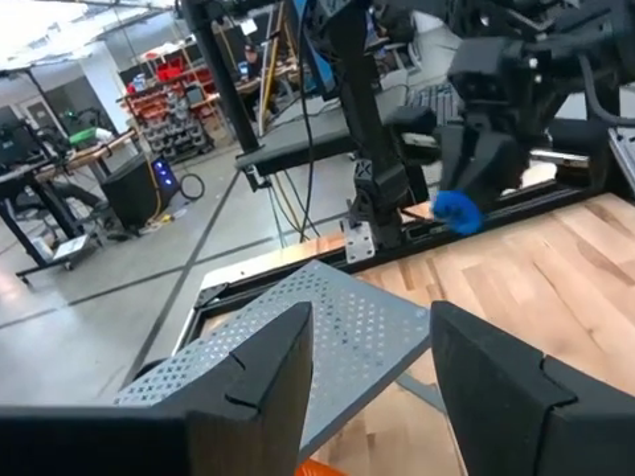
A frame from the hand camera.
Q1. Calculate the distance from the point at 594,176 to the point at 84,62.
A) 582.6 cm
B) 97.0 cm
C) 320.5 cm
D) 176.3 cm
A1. A)

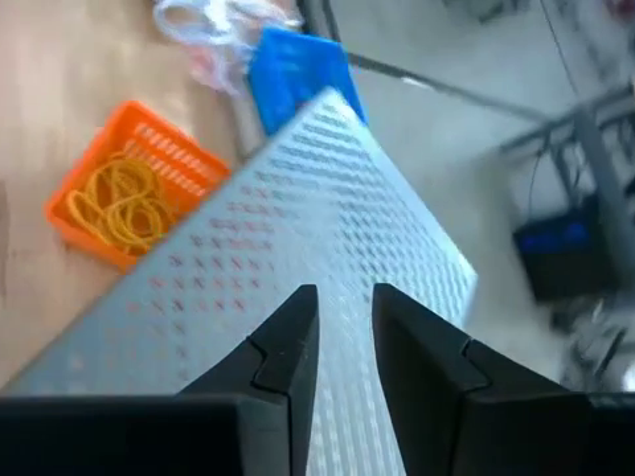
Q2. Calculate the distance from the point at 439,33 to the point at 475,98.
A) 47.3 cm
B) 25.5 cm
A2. A)

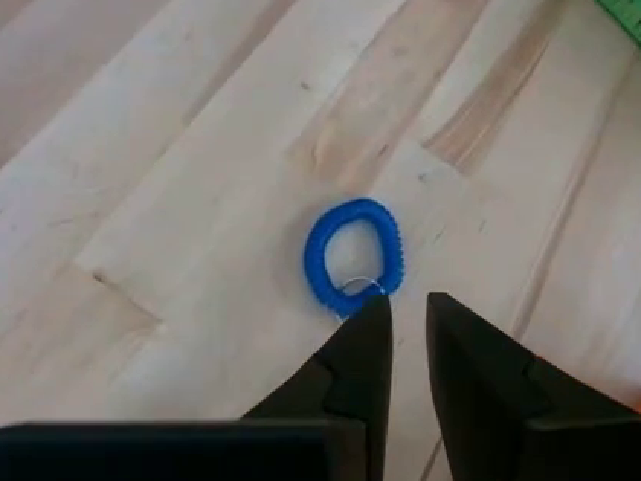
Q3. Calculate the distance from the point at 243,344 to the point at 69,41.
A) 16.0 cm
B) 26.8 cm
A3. A)

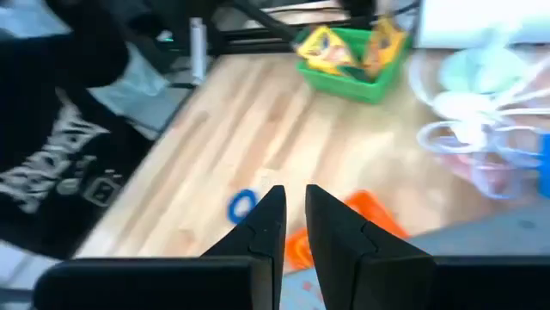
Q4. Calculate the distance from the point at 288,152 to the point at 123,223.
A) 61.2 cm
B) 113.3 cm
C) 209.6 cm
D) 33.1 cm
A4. D)

